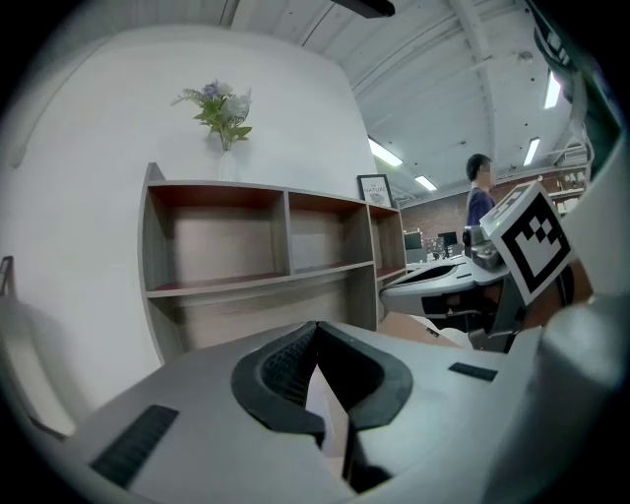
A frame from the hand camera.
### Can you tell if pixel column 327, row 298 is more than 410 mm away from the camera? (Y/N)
Y

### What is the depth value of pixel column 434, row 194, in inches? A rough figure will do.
about 169 in

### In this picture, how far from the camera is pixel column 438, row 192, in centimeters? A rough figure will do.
about 418 cm

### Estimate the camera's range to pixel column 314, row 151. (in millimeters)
about 621 mm

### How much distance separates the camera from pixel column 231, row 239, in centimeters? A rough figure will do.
about 42 cm

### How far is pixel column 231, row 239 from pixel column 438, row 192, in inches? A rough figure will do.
about 245 in

